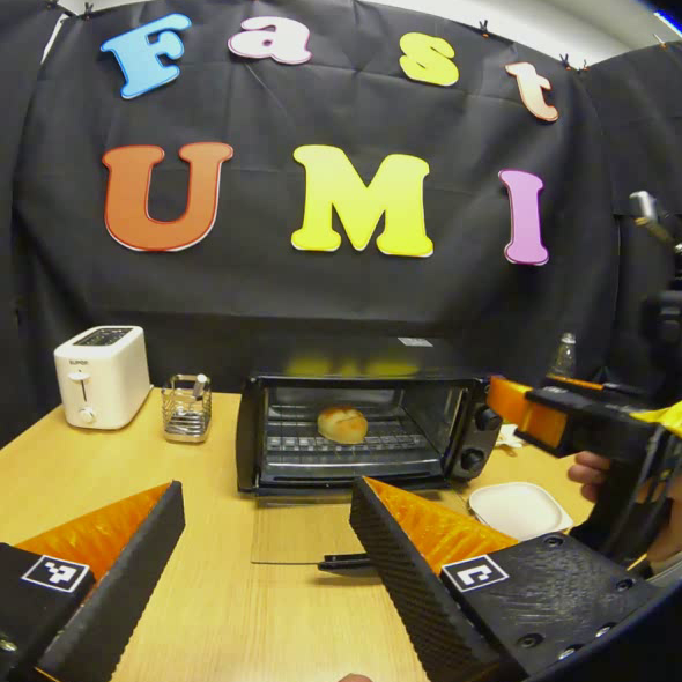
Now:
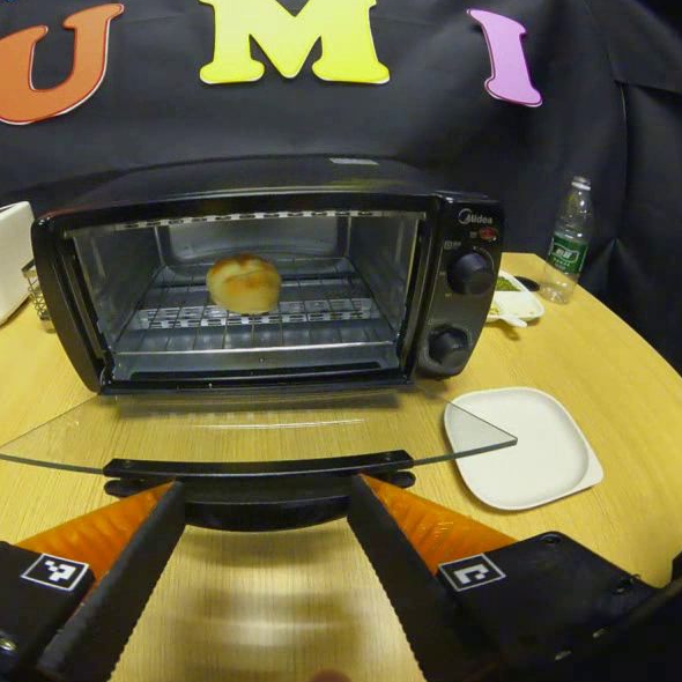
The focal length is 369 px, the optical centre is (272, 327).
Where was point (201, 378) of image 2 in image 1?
[317, 482]
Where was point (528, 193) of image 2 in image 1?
[531, 341]
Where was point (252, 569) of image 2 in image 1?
[370, 588]
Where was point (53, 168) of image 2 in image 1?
[159, 298]
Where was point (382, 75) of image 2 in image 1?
[427, 249]
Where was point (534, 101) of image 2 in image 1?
[542, 259]
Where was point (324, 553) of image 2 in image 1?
hidden
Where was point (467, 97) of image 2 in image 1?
[490, 266]
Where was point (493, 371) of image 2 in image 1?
[498, 474]
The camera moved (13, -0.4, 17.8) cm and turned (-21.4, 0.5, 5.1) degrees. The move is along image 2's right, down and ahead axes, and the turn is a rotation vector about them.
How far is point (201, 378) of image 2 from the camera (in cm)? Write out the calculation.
Match in image 1: (317, 482)
Lens distortion: too large to triangulate
Depth by eye ≈ 30.5 cm
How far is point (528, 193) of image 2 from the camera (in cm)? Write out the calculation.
Match in image 1: (531, 341)
Lens distortion: too large to triangulate
Depth by eye ≈ 61.2 cm
